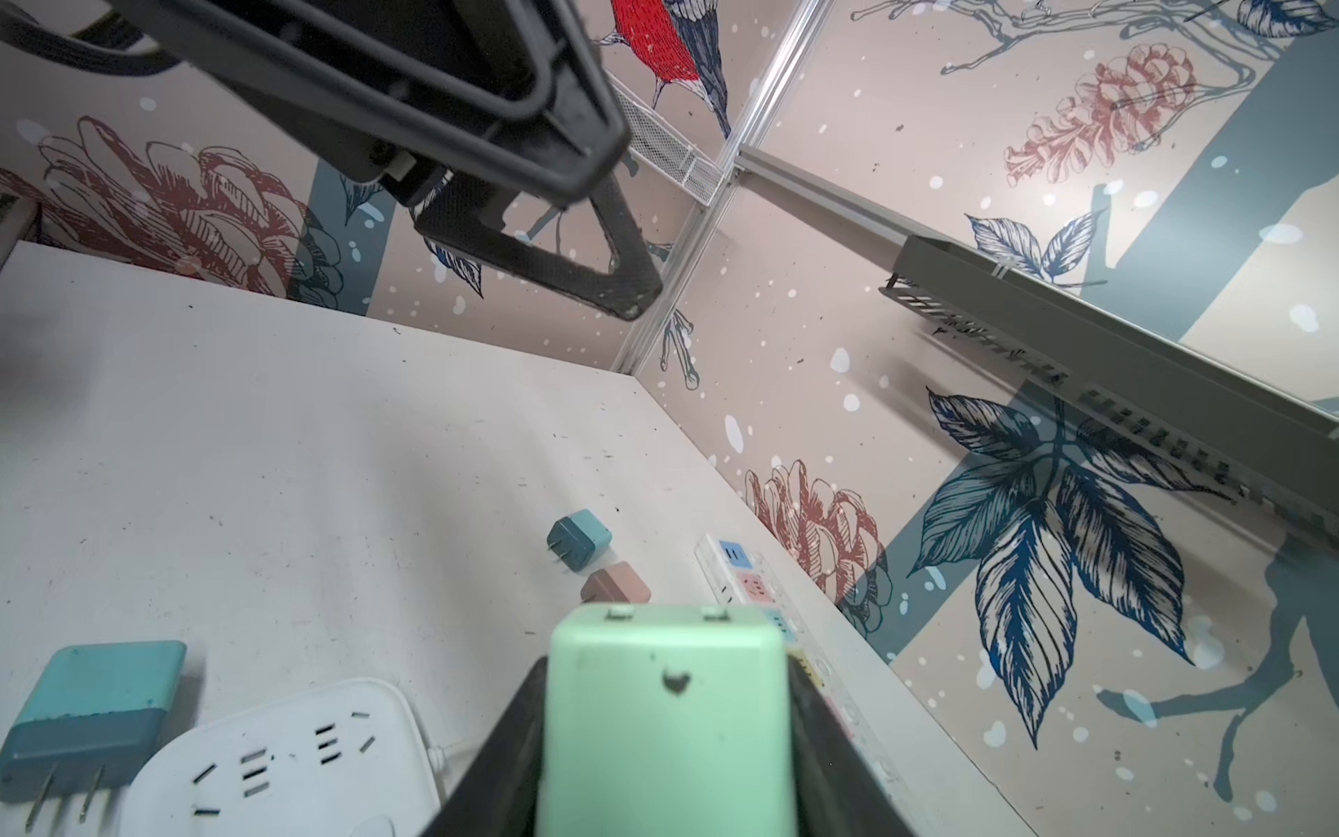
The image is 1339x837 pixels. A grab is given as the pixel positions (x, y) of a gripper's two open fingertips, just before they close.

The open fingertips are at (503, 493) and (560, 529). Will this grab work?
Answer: No

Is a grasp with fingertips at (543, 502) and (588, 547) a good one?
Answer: No

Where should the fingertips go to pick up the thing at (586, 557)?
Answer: [[545, 529], [604, 565]]

